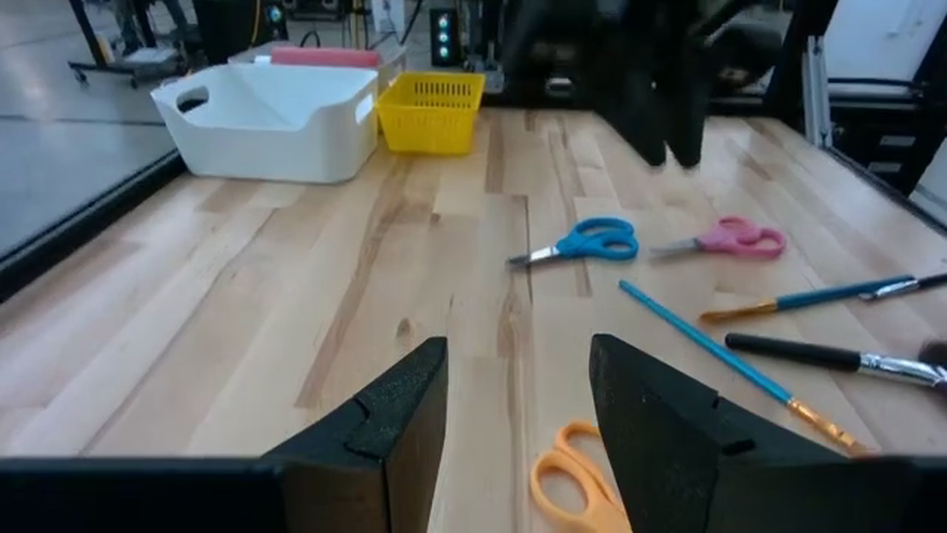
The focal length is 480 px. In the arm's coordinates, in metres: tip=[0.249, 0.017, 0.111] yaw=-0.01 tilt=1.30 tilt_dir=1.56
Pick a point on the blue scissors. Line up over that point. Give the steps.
Blue scissors: at (600, 237)
Where the gripper would land: below the image
Error right in the image ~ 0.090 m
Error up in the image ~ 0.262 m
Image right, in the arm's axes = (cos(yaw), sin(yaw)) = (cos(-0.01), sin(-0.01)) = (1.000, -0.010)
Image up, in the arm's axes = (-sin(yaw), cos(yaw)) = (0.010, 1.000)
Move = error right * image right + error up * image up = 0.090 * (1.000, -0.010) + 0.262 * (0.010, 1.000) = (0.093, 0.261) m
Target = tip + move = (0.249, 0.017) + (0.093, 0.261) = (0.342, 0.278) m
Length of the move = sqrt(0.093**2 + 0.261**2) = 0.277 m
Lined up before moving (within 0.02 m)? 0.277 >= 0.02, so no
